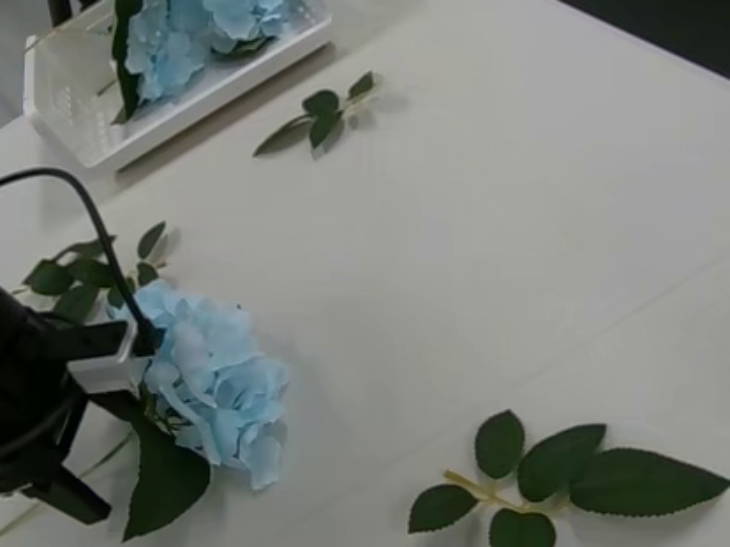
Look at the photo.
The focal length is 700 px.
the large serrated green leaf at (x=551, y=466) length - 5.5cm
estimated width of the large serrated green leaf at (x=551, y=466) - 2.7cm
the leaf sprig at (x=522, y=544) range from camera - 33.6cm
